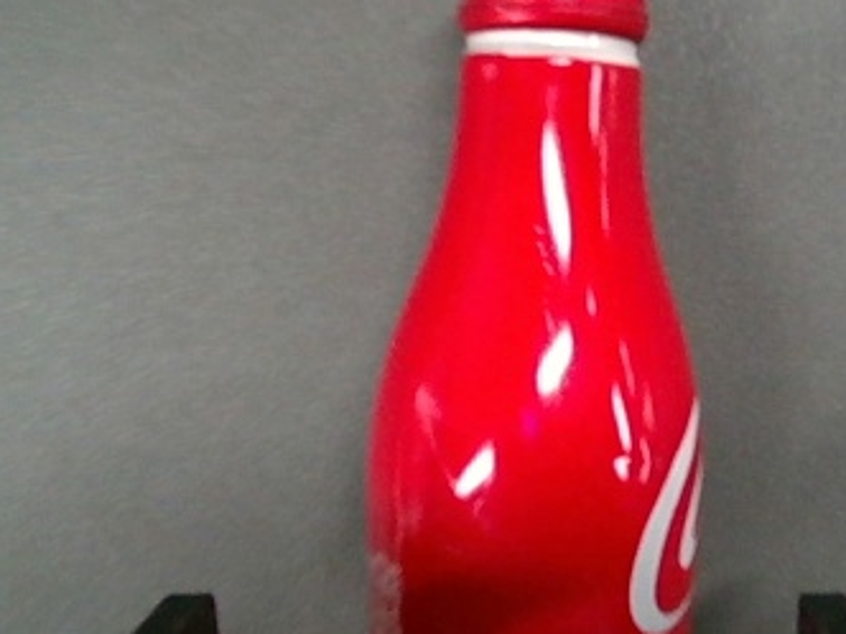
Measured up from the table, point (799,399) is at 0 millimetres.
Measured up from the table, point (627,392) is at 42 millimetres.
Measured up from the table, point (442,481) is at 45 millimetres.
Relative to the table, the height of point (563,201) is 37 millimetres.
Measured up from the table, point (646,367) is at 38 millimetres.
